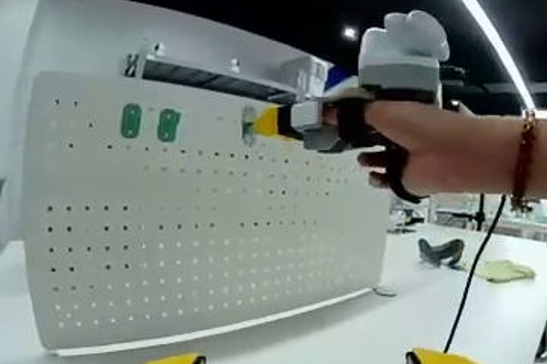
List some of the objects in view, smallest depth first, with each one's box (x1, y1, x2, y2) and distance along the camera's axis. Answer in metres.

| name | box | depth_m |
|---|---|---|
| beaded bracelet | [511, 111, 538, 212] | 0.160 |
| green plastic hook plate | [120, 103, 143, 138] | 0.358 |
| green plastic hook plate | [157, 109, 181, 143] | 0.392 |
| white pegboard | [23, 73, 389, 350] | 0.393 |
| yellow-green cloth | [476, 259, 535, 284] | 0.890 |

